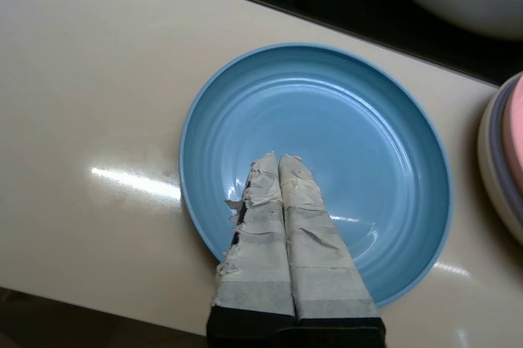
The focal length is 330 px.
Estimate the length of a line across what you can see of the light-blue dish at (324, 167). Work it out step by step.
Real size ≈ 19.7 cm
Edge pixels: (184, 127), (451, 204)
Size in the image = √((451 − 184)² + (204 − 127)²) = 278 px
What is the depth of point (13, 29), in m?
0.239
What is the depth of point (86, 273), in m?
0.202
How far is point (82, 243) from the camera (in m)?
0.206
